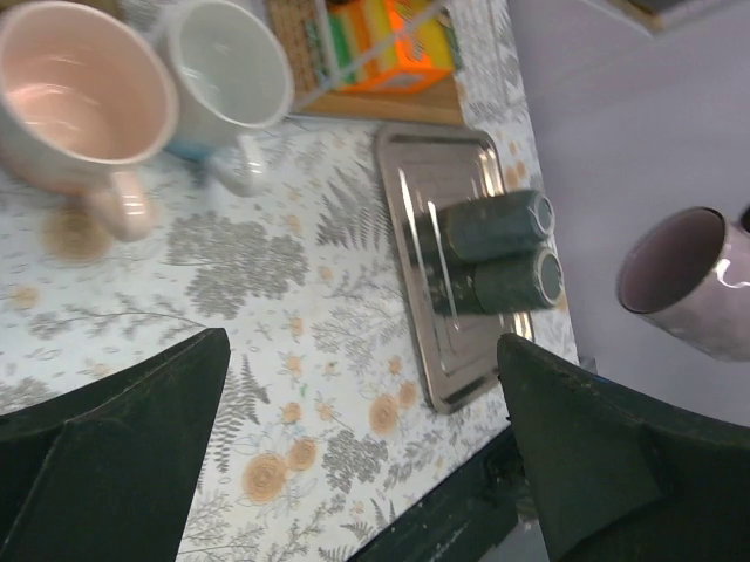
From the camera's viewpoint, would 'go left of the grey mug located at (683, 280)' be a good hint for finding the pale mug located at (87, 93)?
Answer:
yes
Suppose something hits the pale mug located at (87, 93) on the side next to the grey mug located at (683, 280). Does the pale mug located at (87, 93) move left or right in the image?
Answer:
left
